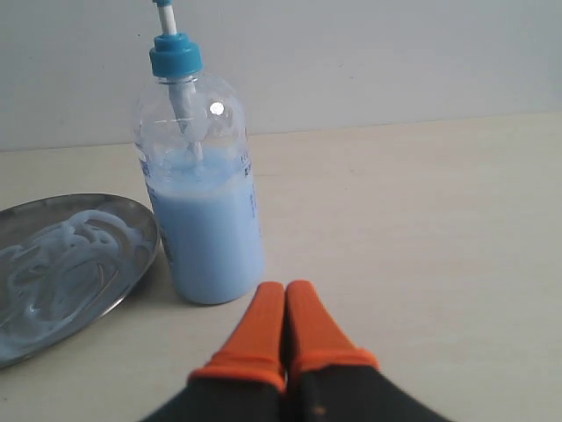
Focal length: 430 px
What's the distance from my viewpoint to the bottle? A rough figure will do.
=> The bottle sits about 13 inches away.
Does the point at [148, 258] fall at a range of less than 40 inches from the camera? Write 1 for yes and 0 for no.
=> 1
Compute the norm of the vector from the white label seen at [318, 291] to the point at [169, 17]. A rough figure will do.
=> There isn't a white label in this view.
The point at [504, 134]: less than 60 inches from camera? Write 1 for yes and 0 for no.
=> 1
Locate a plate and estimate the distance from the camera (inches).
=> [132, 229], 19 inches
